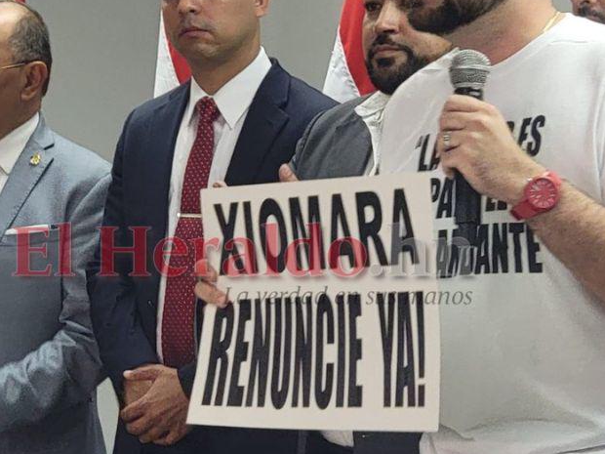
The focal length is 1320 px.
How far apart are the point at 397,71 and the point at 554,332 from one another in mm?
838

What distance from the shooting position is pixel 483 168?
11.0 feet

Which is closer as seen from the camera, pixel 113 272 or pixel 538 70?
pixel 538 70

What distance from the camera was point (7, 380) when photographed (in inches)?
159

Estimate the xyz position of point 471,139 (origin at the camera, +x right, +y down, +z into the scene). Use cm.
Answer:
(43, -22, 336)

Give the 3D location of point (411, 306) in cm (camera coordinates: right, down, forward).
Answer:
(29, 21, 351)

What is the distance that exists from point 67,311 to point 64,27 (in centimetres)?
90

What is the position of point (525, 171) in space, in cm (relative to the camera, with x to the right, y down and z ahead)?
(55, -14, 328)

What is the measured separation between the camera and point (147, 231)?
155 inches

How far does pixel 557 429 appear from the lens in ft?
10.9

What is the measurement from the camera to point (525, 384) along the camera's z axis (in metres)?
3.35

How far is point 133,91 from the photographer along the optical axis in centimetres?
409

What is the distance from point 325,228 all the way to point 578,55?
2.76 ft

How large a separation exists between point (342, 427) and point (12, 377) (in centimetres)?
110

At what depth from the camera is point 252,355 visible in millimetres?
3719

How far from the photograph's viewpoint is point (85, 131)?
13.4 feet

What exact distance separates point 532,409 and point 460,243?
0.46 metres

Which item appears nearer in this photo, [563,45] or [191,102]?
[563,45]

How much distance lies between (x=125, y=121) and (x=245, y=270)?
657 mm

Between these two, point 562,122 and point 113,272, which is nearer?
point 562,122

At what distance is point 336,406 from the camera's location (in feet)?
11.7
